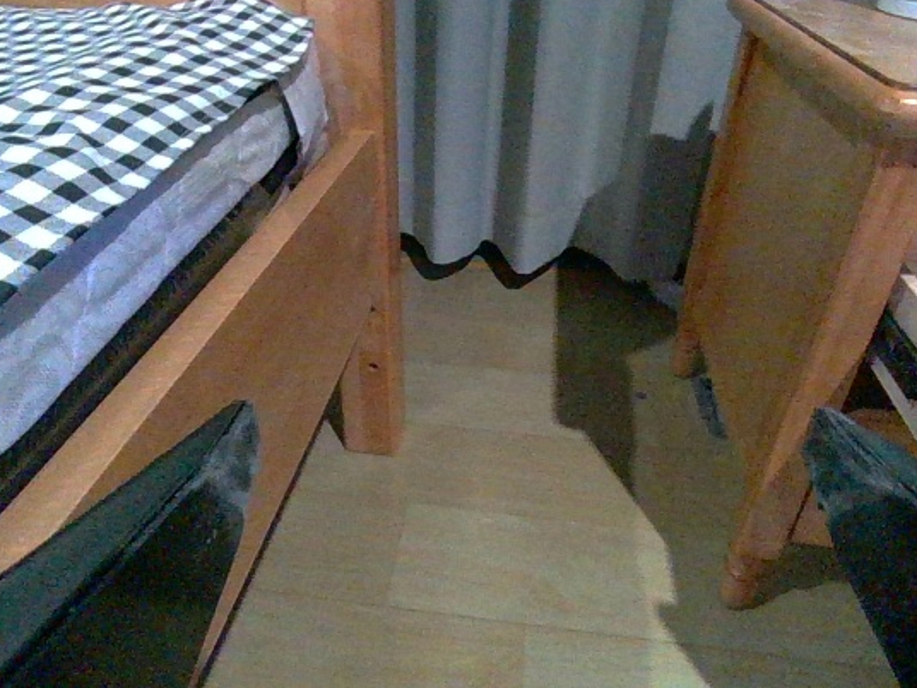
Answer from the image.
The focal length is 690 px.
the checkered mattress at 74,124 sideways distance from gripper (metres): left: 0.175
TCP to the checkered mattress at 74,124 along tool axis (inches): 8.1
